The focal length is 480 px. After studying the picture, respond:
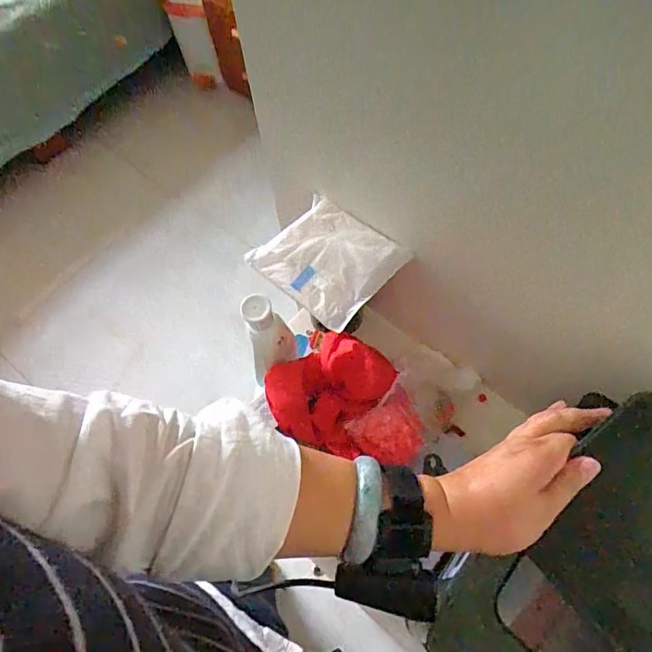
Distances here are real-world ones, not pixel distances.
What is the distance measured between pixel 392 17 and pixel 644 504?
0.346 m

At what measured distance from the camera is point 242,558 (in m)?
0.287

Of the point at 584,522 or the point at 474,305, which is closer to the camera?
the point at 584,522

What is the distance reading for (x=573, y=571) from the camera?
32.6 centimetres

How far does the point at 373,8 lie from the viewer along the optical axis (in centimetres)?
23.3

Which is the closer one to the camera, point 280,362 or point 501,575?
point 501,575

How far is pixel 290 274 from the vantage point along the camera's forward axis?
464mm

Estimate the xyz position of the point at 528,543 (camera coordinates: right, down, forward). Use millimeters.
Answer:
(135, 145, 321)

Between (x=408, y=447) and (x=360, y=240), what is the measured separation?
8.33 inches

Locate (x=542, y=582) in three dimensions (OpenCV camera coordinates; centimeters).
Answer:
(14.6, 17.3, 32.6)

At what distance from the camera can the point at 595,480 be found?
33.6 cm

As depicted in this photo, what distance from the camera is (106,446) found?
259 millimetres

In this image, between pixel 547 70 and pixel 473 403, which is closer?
pixel 547 70

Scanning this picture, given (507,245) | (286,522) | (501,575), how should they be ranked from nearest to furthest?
(286,522) → (501,575) → (507,245)

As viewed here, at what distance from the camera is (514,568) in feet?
1.079

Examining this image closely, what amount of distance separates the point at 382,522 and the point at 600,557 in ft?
0.501

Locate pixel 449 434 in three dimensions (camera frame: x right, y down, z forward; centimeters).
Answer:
(13.5, 11.8, 52.8)

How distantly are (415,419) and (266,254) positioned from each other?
227mm

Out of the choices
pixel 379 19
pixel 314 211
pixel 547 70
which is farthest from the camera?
pixel 314 211

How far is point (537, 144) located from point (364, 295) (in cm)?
24.1

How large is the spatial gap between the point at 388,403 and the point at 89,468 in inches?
12.00

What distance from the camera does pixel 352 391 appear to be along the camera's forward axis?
19.72 inches

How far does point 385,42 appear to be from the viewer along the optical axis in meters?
0.292
